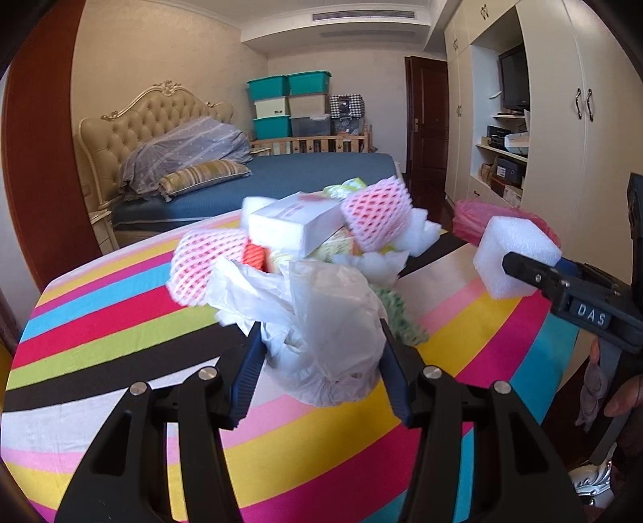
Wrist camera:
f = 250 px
Q1. Could you estimate how far pixel (254, 320) is from the camera in cm?
A1. The camera is 10.4 centimetres from pixel (254, 320).

Q2. Give the range difference of pixel (308, 133) relative to pixel (392, 281). Report lengths in cm.
A2. Roughly 280.2 centimetres.

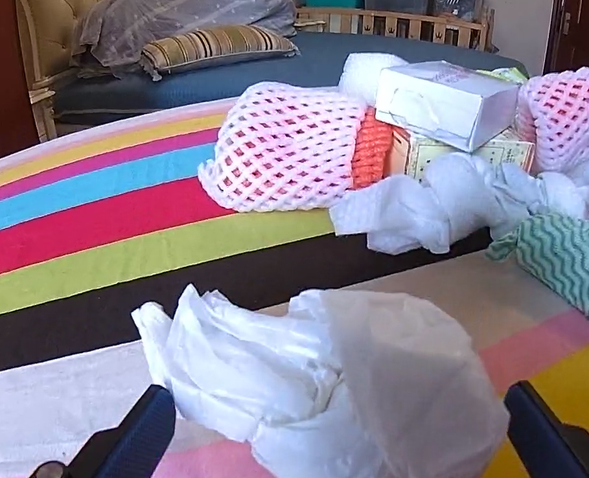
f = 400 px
Q3. Could you estimate how far pixel (199, 1) is from the camera in cm?
A3. The camera is 162.0 centimetres from pixel (199, 1).

Q4. Give the range difference of pixel (160, 180) relative to pixel (497, 107). Report lengths in cm.
A4. Roughly 9.9 centimetres.

